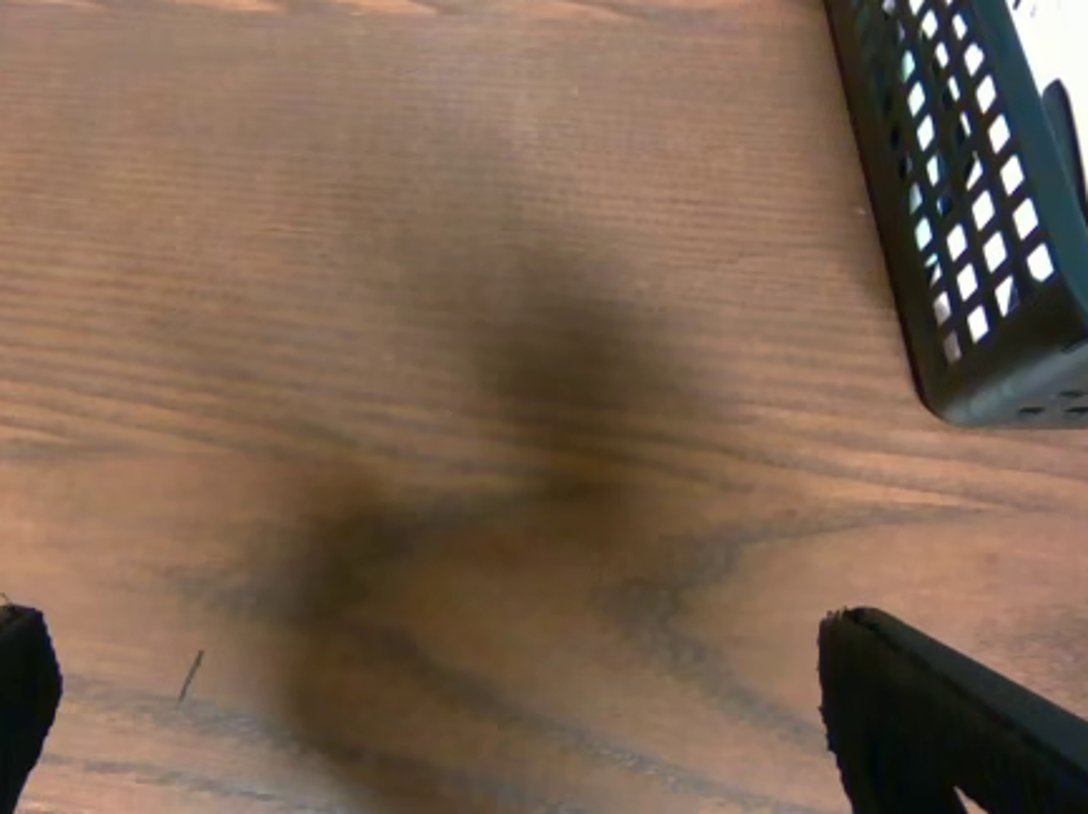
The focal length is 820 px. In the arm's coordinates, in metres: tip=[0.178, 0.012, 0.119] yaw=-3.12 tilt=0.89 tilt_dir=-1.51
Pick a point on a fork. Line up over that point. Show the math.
Fork: at (1074, 18)
Where the gripper would land: (444, 701)
Offset right in the picture ≈ 0.225 m
Offset up in the picture ≈ 0.224 m
Picture right, in the arm's axes = (cos(yaw), sin(yaw)) = (cos(-3.12), sin(-3.12)) = (-1.000, -0.022)
Picture up, in the arm's axes = (-sin(yaw), cos(yaw)) = (0.022, -1.000)
Move = offset right × picture right + offset up × picture up = 0.225 × (-1.000, -0.022) + 0.224 × (0.022, -1.000) = (-0.220, -0.229) m
Goal = tip + move = (0.178, 0.012) + (-0.220, -0.229) = (-0.042, -0.217) m
Distance to move = √((-0.220)² + (-0.229)²) = 0.318 m
Already lined up (within 0.02 m)? 0.318 ≥ 0.02, so no
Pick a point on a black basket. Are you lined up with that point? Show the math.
Black basket: at (1039, 352)
Where the gripper would land: (444, 701)
Offset right in the picture ≈ 0.140 m
Offset up in the picture ≈ 0.073 m
Picture right, in the arm's axes = (cos(yaw), sin(yaw)) = (cos(-3.12), sin(-3.12)) = (-1.000, -0.022)
Picture up, in the arm's axes = (-sin(yaw), cos(yaw)) = (0.022, -1.000)
Move = offset right × picture right + offset up × picture up = 0.140 × (-1.000, -0.022) + 0.073 × (0.022, -1.000) = (-0.138, -0.076) m
Goal = tip + move = (0.178, 0.012) + (-0.138, -0.076) = (0.040, -0.064) m
Distance to move = √((-0.138)² + (-0.076)²) = 0.158 m
Lined up (within 0.02 m)? 0.158 ≥ 0.02, so no
